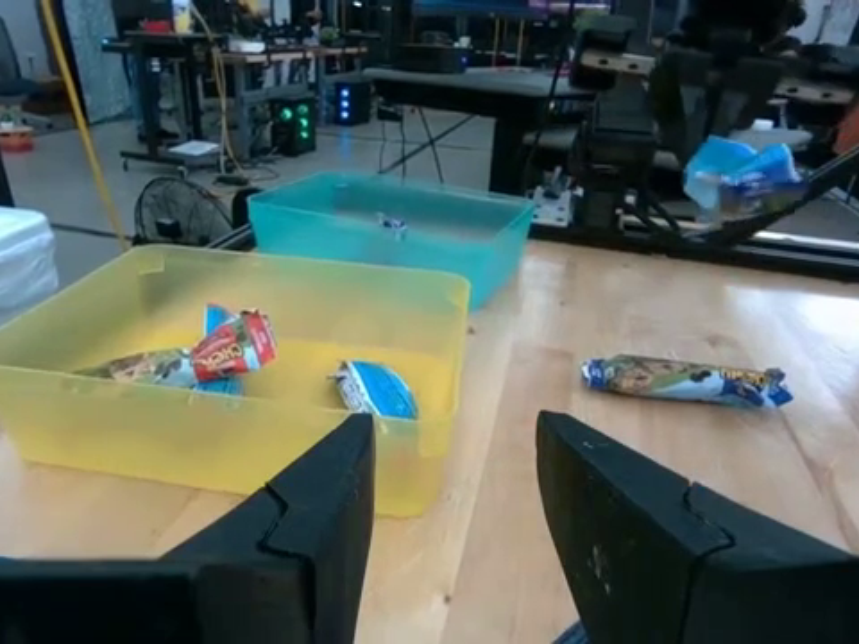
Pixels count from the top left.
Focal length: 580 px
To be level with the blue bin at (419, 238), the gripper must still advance 41.8 centimetres.
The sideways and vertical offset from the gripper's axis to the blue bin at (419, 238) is 0.7 centimetres right and 4.7 centimetres down.
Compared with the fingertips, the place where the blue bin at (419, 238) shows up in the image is higher.
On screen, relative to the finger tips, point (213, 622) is lower.
